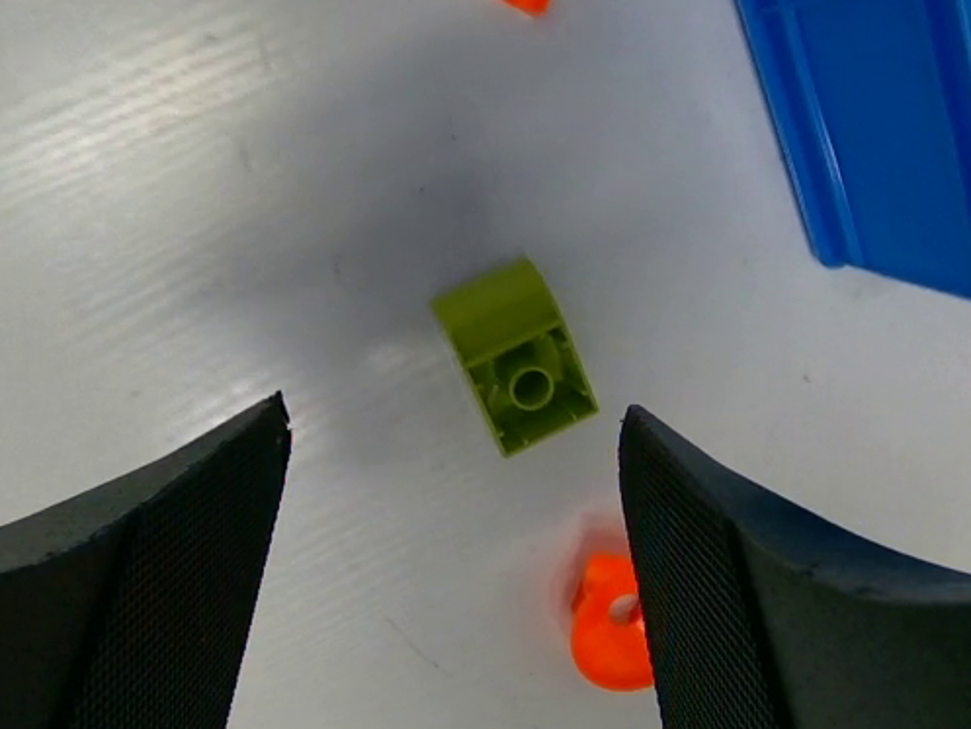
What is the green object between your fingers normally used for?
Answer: It is a toy brick used for building things by snapping it together with other bricks.
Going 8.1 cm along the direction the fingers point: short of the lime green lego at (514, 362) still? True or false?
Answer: False
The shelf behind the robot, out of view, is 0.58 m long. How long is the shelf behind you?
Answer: 0.58 m
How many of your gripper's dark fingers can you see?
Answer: Two
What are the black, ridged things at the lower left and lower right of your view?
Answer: Your gripper's fingers
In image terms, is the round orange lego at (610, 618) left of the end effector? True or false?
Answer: False
